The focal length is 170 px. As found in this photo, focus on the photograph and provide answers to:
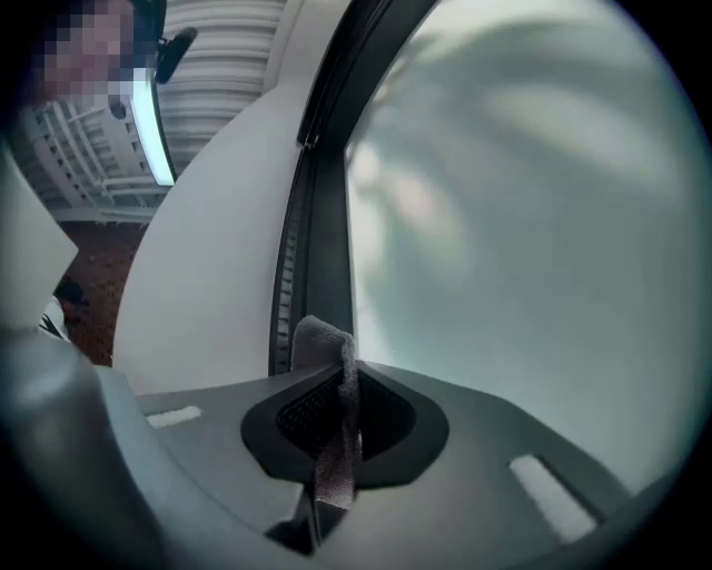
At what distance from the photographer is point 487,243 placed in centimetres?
7.2

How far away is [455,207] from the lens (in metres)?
0.090

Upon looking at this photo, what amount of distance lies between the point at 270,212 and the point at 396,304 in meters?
0.334

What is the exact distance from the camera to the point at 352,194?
247 mm

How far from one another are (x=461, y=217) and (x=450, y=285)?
41 millimetres

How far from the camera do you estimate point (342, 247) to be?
9.49 inches

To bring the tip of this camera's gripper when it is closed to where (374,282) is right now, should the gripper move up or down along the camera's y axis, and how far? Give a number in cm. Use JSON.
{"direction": "up", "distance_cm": 5.1}

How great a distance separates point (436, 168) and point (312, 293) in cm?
18.1

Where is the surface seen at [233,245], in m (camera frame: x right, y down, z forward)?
(-0.231, -0.066, 0.278)

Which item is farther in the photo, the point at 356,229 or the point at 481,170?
the point at 356,229

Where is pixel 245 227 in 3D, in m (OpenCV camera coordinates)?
(-0.218, -0.105, 0.296)

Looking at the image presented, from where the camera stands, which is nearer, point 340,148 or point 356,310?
point 356,310

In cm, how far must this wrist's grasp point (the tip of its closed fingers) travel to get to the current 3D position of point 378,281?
8.0

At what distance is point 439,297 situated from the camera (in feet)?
0.318

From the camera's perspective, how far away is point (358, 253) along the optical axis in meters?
0.205

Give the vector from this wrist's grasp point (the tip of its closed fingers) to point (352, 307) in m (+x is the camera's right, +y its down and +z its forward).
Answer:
(0.005, -0.019, 0.100)

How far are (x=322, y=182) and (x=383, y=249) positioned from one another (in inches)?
8.40

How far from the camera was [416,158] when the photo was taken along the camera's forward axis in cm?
12.3

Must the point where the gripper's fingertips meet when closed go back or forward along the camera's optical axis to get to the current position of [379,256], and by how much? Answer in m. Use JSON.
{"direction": "forward", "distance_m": 0.056}

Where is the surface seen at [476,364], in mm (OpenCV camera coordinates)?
(63, 43, 69)

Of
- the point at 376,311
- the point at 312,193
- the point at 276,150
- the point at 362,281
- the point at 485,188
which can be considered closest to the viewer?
the point at 485,188

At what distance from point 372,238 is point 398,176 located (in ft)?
0.227

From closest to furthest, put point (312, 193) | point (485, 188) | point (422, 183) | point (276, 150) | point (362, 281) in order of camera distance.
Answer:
point (485, 188) → point (422, 183) → point (362, 281) → point (312, 193) → point (276, 150)

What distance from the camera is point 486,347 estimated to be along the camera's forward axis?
0.218ft

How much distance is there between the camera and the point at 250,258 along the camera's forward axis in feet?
0.929

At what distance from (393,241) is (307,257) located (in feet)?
0.401

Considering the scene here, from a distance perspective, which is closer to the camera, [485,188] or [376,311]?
[485,188]
